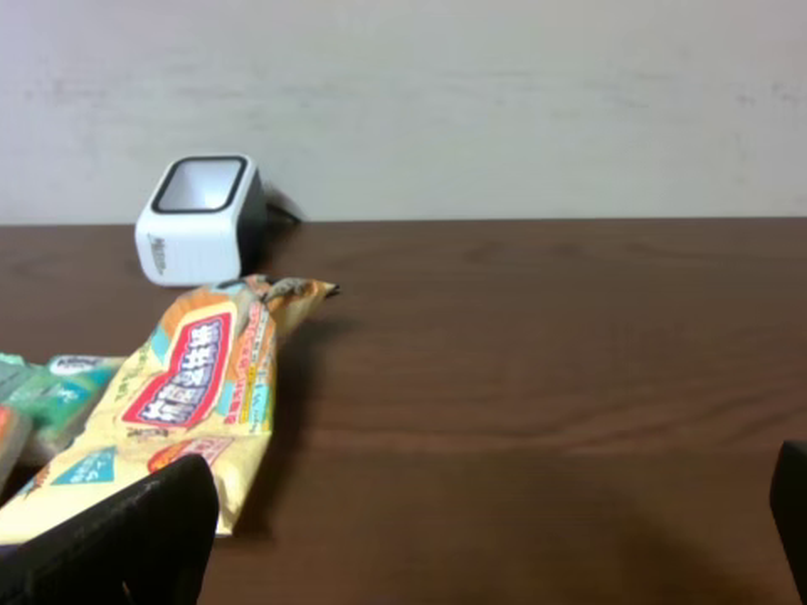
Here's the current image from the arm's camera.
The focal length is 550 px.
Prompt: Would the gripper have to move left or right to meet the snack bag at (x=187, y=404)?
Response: left

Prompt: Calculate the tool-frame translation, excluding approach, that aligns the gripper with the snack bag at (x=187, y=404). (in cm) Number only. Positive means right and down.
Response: -16.8, 10.9

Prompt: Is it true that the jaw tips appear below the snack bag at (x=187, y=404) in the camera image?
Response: yes

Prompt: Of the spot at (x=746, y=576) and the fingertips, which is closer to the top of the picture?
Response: the fingertips

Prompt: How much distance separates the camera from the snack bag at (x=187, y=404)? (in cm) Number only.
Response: 30.6

